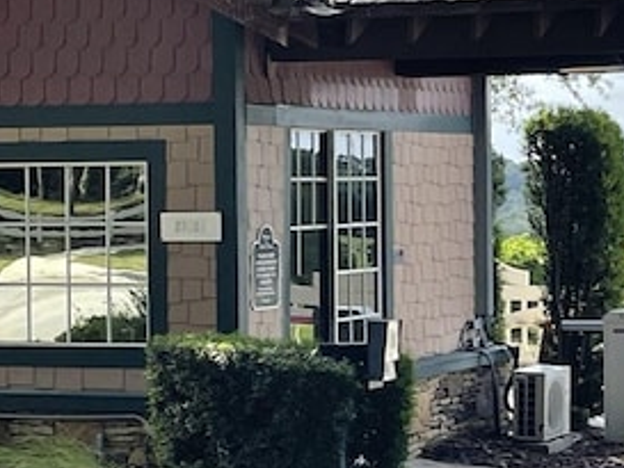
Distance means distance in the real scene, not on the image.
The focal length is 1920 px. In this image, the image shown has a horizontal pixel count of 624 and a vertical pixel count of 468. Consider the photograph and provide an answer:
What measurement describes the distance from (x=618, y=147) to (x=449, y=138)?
167cm

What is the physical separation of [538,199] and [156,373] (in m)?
6.89

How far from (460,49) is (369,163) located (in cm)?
202

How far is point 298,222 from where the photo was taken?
1417 centimetres

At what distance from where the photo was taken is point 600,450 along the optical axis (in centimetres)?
1535

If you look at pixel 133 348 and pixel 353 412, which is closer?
pixel 353 412

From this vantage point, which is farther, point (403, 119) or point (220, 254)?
point (403, 119)

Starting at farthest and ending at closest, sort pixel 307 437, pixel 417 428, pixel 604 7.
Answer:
pixel 417 428, pixel 604 7, pixel 307 437

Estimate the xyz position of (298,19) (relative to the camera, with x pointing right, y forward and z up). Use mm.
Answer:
(-92, 12866, 1443)

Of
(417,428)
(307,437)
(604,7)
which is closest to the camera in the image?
(307,437)

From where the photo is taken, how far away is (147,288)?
13587mm

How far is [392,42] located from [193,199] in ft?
5.97

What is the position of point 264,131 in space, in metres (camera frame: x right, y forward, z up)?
(-0.34, 13.65, 0.73)

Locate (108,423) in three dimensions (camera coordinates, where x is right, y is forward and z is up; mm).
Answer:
(-1422, 13497, -1328)

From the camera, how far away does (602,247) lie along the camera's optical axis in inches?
673

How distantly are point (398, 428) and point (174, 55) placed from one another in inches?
136

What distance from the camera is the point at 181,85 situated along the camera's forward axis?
13423mm

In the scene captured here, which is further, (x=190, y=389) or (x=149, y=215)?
(x=149, y=215)

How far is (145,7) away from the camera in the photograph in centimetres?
1355

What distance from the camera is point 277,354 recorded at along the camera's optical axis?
1084cm

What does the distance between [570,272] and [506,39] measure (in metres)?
4.34

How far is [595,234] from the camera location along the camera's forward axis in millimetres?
17105

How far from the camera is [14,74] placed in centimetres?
1387
